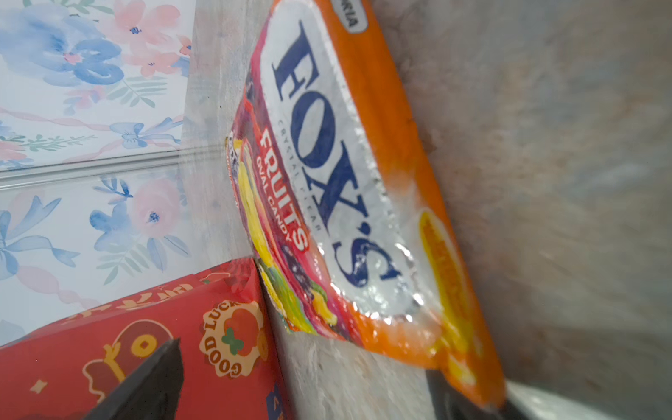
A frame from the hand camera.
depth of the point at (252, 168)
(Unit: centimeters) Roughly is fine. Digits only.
12

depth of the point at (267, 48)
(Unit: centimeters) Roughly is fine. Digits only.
10

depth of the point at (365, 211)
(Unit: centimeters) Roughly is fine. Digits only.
8

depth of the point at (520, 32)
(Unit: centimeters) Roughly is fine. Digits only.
6

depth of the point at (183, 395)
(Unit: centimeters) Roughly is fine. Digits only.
17

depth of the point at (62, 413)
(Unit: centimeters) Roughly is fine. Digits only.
14

